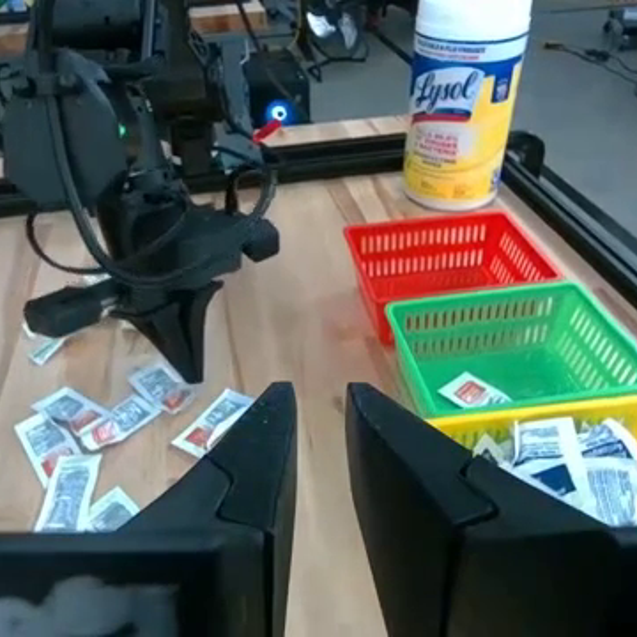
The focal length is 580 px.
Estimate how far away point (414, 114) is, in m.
0.603
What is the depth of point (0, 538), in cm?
3.5
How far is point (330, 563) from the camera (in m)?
0.333
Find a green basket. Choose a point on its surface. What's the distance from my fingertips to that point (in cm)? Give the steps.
Where the fingertips would meet: at (334, 417), depth ≈ 10.9 cm
Green basket: at (531, 335), depth ≈ 45.5 cm
Forward = object depth - fingertip depth = 45.5 - 10.9 = 34.6 cm
Right of the fingertips ≈ 19.0 cm
Down from the fingertips ≈ -0.5 cm
Distance = √(forward² + right² + down²) = √(34.6² + 19.0² + (-0.5)²) = 39.5 cm
